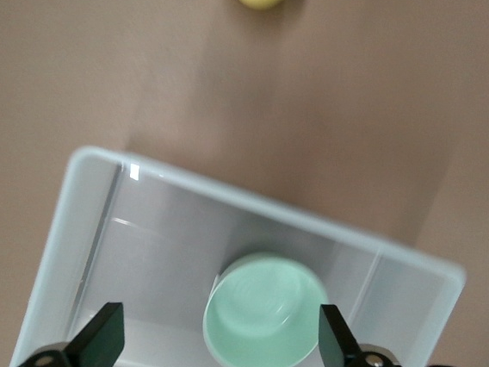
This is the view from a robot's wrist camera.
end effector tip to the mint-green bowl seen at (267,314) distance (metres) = 0.196
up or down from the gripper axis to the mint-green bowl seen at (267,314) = down
